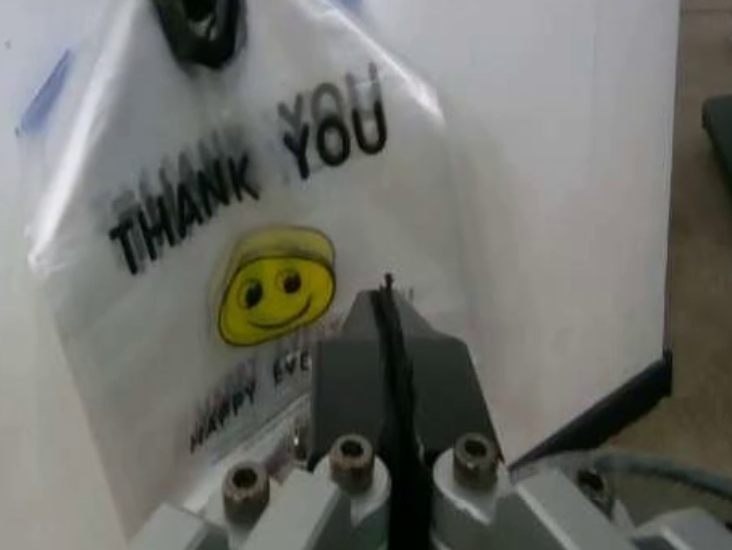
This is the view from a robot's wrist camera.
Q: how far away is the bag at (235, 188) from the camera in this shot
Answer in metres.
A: 0.419 metres or so.
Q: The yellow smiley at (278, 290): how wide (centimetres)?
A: About 9.1 centimetres across.
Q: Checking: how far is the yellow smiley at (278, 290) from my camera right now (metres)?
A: The camera is 0.450 metres from the yellow smiley at (278, 290).
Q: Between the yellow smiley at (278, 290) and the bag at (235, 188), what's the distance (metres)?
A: Roughly 0.074 metres in a straight line.
